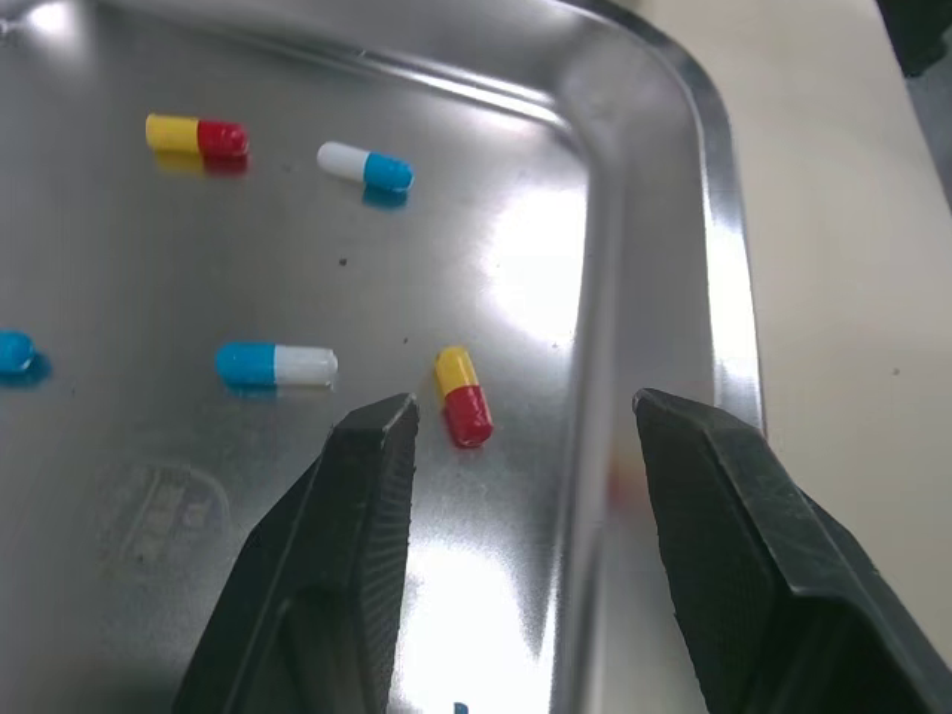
Q1. If a grasp were aimed at the exact centre of this view, on which side of the blue-white capsule @ (18, 353) would the gripper close, right or left?
A1. Right.

Q2. To stop the red-yellow capsule @ (467, 415) from being pushed sideways into the blue-white capsule @ (18, 353), which side of the red-yellow capsule @ (467, 415) should a stopper go on, left or right, as the camera sees it?
A2. Left.

Q3. Suppose the picture is drawn on a screen starting at its bottom row. Which shows up first, the blue-white capsule @ (18, 353) or the blue-and-white capsule @ (381, 171)?
A3. The blue-white capsule.

